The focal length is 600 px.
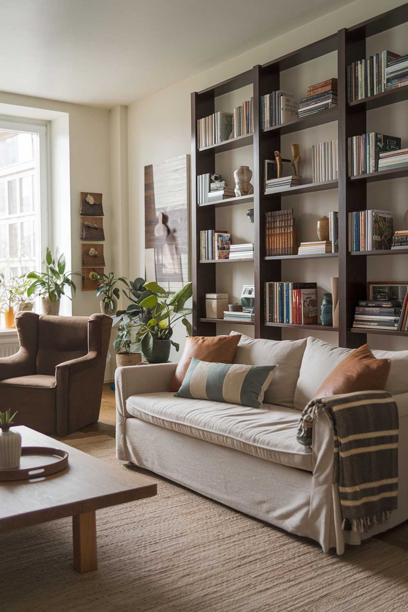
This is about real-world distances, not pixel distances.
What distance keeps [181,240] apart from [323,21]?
215 centimetres

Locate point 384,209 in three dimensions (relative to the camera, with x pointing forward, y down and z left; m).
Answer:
(3.69, -0.59, -1.11)

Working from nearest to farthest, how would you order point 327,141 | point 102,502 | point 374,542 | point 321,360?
point 102,502 → point 374,542 → point 321,360 → point 327,141

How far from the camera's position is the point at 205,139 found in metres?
4.76

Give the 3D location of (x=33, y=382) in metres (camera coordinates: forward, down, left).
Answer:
(4.35, 0.55, 1.23)

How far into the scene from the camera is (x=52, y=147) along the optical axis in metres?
6.37

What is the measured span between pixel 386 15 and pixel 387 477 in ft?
8.35

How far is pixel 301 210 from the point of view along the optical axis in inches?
167

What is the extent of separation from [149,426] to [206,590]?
1.35 m

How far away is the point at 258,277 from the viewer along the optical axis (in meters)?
4.25

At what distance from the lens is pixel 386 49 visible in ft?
12.0

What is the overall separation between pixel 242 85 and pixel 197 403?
2636 millimetres

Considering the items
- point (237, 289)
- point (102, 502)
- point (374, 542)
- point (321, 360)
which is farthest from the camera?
point (237, 289)

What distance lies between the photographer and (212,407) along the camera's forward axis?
10.4 feet

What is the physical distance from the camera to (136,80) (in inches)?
211

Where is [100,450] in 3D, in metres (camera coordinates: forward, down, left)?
(3.97, 0.96, 0.68)

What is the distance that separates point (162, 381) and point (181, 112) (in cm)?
276

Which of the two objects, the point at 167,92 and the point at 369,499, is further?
the point at 167,92

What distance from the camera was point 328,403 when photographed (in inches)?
94.2

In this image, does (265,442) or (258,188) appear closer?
(265,442)

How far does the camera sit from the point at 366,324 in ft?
11.7

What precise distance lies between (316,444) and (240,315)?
2179 millimetres

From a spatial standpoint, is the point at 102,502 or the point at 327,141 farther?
the point at 327,141
